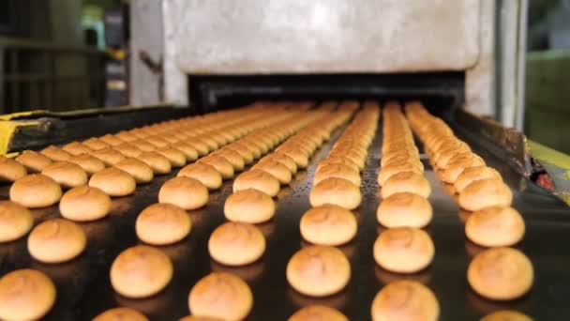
Estimate the camera's range to the round cookie @ column 501, row 273.
(A) 60.1 cm
(B) 141.5 cm
(C) 39.2 cm
(D) 92.2 cm
Answer: (A) 60.1 cm
So how far away from us is the spot at column 155, row 268 in this picture?
(A) 36.2 cm
(B) 62.6 cm
(C) 20.9 cm
(D) 108.3 cm
Answer: (B) 62.6 cm
How much distance separates the camera from the spot at column 67, row 263?
(A) 67.3 cm
(B) 233.9 cm
(C) 125.4 cm
(D) 436.0 cm
Answer: (A) 67.3 cm
Estimate the distance between the camera and the spot at column 223, row 250.
(A) 66.7 cm
(B) 38.4 cm
Answer: (A) 66.7 cm
